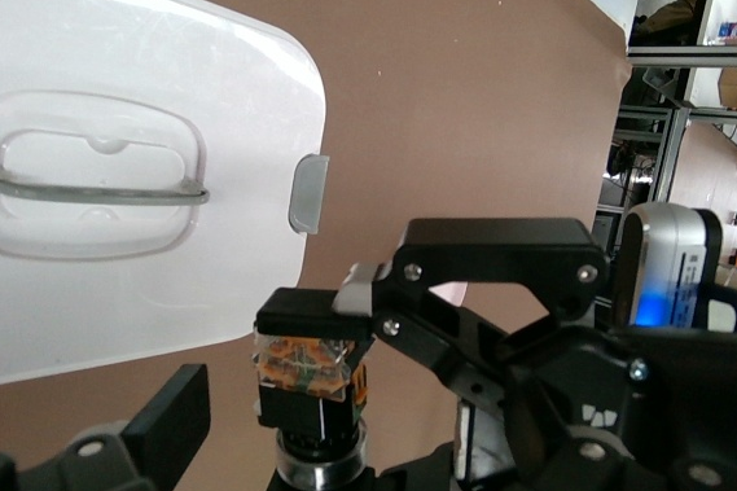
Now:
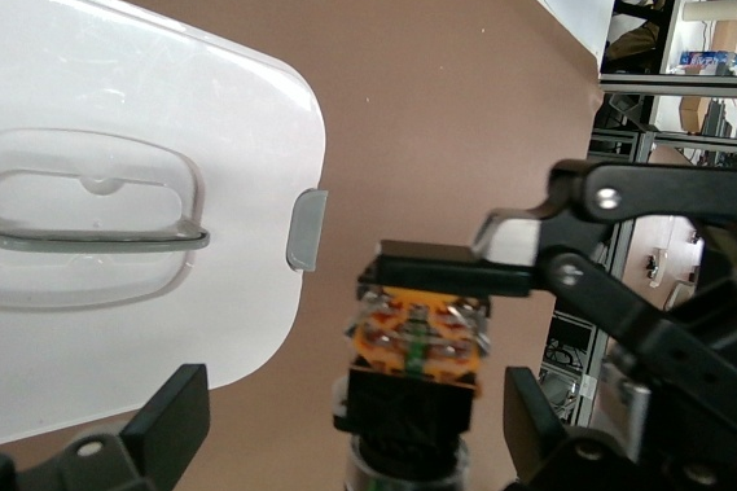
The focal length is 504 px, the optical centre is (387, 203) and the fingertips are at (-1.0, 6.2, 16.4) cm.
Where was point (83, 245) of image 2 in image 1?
[89, 198]
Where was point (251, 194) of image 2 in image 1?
[252, 158]
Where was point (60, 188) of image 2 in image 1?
[68, 147]
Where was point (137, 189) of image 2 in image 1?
[142, 150]
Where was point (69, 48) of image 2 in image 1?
[72, 15]
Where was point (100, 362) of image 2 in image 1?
[112, 309]
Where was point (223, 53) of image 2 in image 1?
[220, 20]
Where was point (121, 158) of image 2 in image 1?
[125, 120]
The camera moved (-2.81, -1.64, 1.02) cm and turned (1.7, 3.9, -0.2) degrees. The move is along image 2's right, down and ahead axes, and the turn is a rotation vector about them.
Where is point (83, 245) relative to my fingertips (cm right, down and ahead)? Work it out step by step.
In image 1: (89, 198)
Lens distortion: small
Without the rotation = (89, 198) rotated by (-1.7, -3.9, 0.2) degrees = (41, 212)
Disparity in x = 41 - 83 = -42 px
Pixels from centre = 41 - 387 = -346 px
Depth = (focal length * move right - pixels from centre * move ahead) / disparity = (504 * (-2.81) - (-346) * 1.02) / (-42) = (-1416.24 - (-352.92)) / (-42) = -1063.32 / (-42) = 25.3 cm
Right of the camera ~ -15.5 cm
Down from the camera ~ 2.1 cm
Offset = (right, down, depth) - fingertips = (-15.5, 2.1, 25.3) - (-1.0, 6.2, 16.4) = (-14.5, -4.1, 8.9) cm
Would closing now pinch that exact spot? no
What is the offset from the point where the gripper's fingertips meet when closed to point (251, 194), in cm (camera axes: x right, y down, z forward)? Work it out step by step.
In image 1: (252, 158)
Lens distortion: small
Without the rotation = (252, 158) rotated by (-1.7, -3.9, 0.2) degrees = (215, 172)
Disparity in x = 215 - 251 = -36 px
Pixels from centre = 215 - 387 = -172 px
Depth = (focal length * move right - pixels from centre * move ahead) / disparity = (504 * (-2.81) - (-172) * 1.02) / (-36) = (-1416.24 - (-175.44)) / (-36) = -1240.8 / (-36) = 34.5 cm
Right of the camera = (x - centre x) * depth / focal length = (251 - 387) * 34.5 / 504 = -9.3 cm
Down from the camera = (y - centre y) * depth / focal length = (194 - 203) * 34.5 / 504 = -0.6 cm
Offset = (right, down, depth) - fingertips = (-9.3, -0.6, 34.5) - (-1.0, 6.2, 16.4) = (-8.3, -6.8, 18.1) cm
Would closing now pinch that exact spot? no
